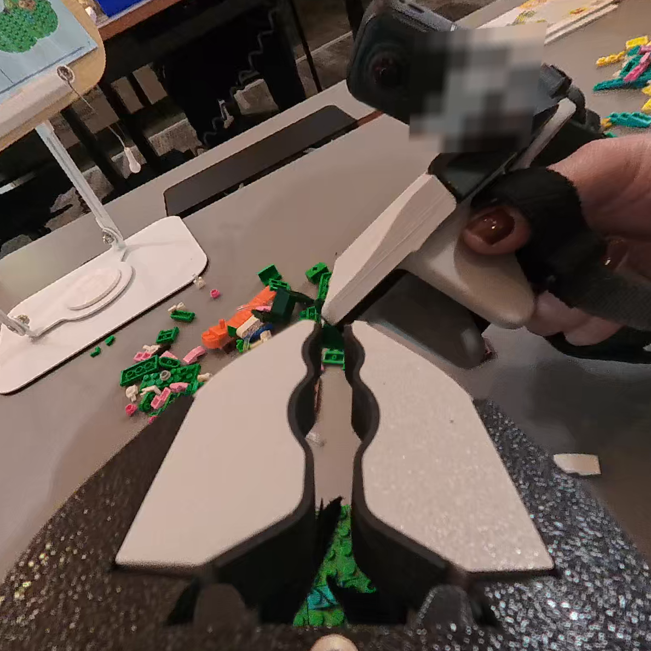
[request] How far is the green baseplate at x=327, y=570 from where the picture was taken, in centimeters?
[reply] around 18 cm
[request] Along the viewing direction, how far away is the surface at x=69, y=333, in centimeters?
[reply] around 42 cm
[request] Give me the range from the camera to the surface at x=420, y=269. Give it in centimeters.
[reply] around 14 cm
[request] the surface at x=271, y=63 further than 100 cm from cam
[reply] yes
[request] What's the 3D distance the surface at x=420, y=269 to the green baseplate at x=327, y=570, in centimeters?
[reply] around 13 cm
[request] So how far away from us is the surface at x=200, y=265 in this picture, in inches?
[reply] around 17 in
